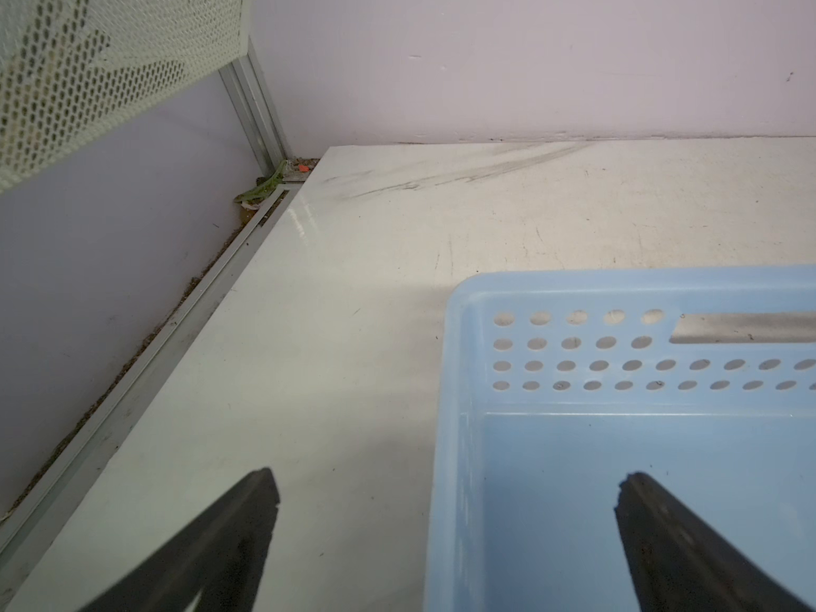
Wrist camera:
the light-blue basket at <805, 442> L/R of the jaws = right
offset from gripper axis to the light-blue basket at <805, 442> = right by 17.2 cm / down by 5.1 cm
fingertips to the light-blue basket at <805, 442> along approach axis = 6.0 cm
